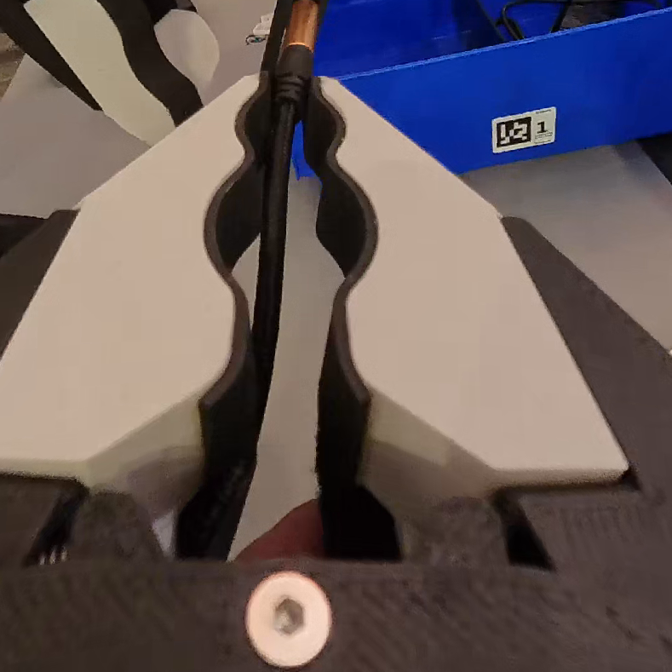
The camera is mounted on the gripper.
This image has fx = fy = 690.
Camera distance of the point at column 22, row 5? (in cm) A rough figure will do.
18
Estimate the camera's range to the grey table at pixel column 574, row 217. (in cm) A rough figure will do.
42
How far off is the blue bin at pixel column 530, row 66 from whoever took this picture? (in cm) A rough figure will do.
39
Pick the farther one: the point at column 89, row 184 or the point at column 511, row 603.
point at column 89, row 184
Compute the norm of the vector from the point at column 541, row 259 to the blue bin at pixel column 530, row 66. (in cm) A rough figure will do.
34
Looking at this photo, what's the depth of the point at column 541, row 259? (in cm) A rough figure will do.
9
